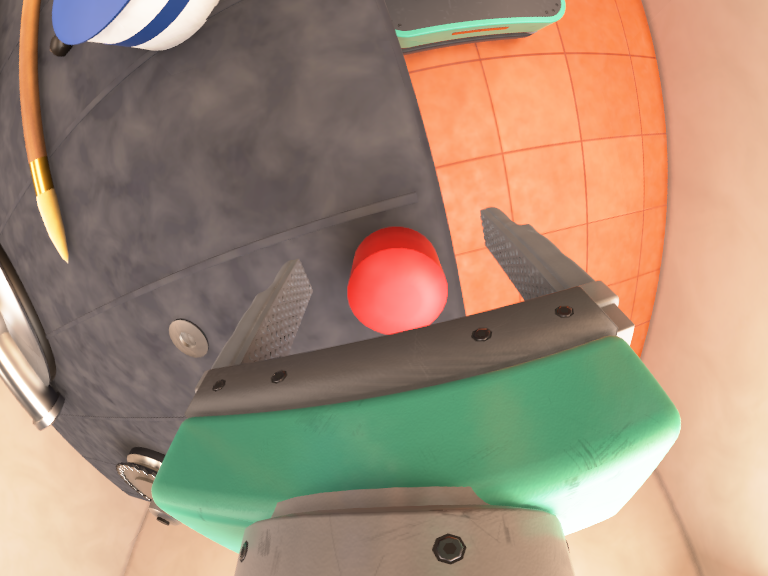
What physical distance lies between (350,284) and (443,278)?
63mm

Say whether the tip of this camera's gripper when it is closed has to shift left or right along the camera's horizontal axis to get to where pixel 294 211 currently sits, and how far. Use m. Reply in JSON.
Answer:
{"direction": "left", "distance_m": 0.075}

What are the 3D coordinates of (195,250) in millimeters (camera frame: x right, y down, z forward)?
(-171, -34, 249)

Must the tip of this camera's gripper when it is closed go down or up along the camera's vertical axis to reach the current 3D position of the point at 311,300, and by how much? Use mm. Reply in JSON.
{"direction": "down", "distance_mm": 33}

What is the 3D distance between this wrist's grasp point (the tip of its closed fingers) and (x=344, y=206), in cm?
7.2

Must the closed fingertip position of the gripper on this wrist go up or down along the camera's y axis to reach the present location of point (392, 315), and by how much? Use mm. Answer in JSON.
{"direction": "down", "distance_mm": 41}

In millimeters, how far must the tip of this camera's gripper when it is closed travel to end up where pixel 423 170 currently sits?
78

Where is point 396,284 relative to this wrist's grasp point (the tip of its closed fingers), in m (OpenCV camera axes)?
(0.003, 0.019, 0.019)

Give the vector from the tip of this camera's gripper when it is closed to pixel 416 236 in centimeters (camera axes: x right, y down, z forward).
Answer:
(1.9, -1.6, 4.5)

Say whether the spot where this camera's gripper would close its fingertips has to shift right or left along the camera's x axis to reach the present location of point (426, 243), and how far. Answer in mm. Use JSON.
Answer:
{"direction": "right", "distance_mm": 27}

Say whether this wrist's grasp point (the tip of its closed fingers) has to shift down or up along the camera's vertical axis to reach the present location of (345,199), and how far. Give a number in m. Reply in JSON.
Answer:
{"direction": "up", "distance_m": 0.045}

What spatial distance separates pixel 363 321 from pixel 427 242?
7.6 centimetres

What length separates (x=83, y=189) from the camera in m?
0.211

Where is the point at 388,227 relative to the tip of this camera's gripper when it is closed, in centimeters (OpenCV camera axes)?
(-0.1, -2.5, 5.5)

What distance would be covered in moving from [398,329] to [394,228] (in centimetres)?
7.6

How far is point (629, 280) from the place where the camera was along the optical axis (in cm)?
106.9

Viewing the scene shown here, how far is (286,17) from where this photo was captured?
15.9 centimetres

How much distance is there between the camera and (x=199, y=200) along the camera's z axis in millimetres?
227

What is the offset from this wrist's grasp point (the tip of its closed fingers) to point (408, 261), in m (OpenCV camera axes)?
(0.011, 0.005, 0.015)

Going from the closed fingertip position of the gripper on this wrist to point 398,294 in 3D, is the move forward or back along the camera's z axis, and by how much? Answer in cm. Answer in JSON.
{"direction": "forward", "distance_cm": 2.3}
